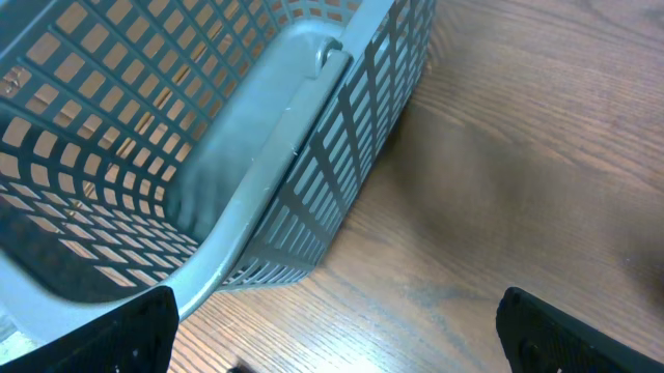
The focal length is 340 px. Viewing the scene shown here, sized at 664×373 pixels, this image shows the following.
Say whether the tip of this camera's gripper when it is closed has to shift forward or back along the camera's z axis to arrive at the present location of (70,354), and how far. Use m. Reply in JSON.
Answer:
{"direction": "back", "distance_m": 0.034}

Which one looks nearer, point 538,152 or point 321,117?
point 321,117

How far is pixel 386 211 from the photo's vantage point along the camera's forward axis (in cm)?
40.8

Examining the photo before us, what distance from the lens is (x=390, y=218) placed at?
404 millimetres

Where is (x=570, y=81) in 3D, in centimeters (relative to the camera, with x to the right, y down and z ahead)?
(29.8, -13.4, 42.2)

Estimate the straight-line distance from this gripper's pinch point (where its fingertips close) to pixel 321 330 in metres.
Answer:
0.307

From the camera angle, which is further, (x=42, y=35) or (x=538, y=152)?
(x=538, y=152)

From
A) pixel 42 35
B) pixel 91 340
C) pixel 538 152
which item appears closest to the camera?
pixel 91 340

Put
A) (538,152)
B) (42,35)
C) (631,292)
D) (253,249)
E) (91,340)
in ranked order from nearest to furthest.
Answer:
1. (91,340)
2. (253,249)
3. (42,35)
4. (631,292)
5. (538,152)

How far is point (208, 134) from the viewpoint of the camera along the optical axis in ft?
1.512

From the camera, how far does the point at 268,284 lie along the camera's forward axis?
0.277m

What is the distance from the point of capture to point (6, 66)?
0.273 metres

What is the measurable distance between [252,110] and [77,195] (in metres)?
0.231

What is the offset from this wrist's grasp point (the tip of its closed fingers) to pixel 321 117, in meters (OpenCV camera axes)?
(-0.005, -0.066, 0.060)

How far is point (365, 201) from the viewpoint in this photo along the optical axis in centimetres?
41.7

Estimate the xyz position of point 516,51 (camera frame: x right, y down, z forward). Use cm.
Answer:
(24.6, -18.4, 45.4)

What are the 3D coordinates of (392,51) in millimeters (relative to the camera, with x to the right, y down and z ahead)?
(45, -106, 262)

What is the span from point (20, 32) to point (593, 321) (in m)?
0.578

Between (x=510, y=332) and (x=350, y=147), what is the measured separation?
0.199m

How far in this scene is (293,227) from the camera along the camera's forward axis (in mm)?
233

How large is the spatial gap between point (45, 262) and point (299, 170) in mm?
137

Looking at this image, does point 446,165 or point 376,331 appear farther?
point 446,165

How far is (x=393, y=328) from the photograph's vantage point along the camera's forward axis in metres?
0.361

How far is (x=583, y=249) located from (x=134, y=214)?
48.8cm

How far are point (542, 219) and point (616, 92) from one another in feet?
0.628

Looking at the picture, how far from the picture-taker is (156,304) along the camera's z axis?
0.294 feet

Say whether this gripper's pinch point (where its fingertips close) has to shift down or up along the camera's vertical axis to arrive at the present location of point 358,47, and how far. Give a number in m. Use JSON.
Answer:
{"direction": "up", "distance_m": 0.105}
